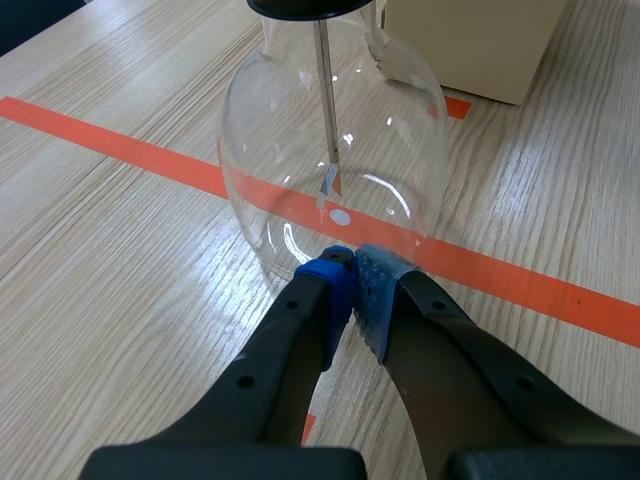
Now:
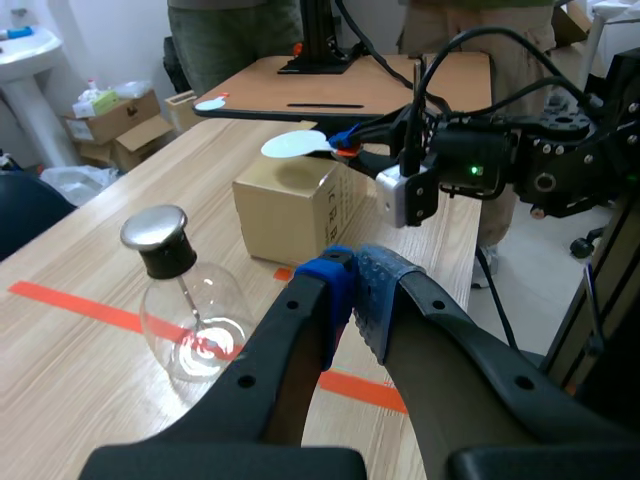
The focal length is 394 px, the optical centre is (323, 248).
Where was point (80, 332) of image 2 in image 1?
[100, 182]
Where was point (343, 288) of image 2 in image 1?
on the gripper
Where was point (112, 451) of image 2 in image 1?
on the gripper
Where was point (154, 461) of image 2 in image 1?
on the gripper
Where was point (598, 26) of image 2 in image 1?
out of view
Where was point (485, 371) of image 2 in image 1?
on the gripper
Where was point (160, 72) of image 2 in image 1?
out of view
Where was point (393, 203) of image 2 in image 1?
out of view
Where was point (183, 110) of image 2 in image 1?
out of view
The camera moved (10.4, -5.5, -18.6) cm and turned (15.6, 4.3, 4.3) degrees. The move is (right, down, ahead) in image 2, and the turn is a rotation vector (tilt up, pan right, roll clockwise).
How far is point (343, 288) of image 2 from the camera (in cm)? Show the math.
Match in image 1: it moves with the camera, so can't triangulate
Estimated depth: about 11.7 cm
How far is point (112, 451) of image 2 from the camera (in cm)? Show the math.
Match in image 1: it moves with the camera, so can't triangulate
Estimated depth: about 4.6 cm
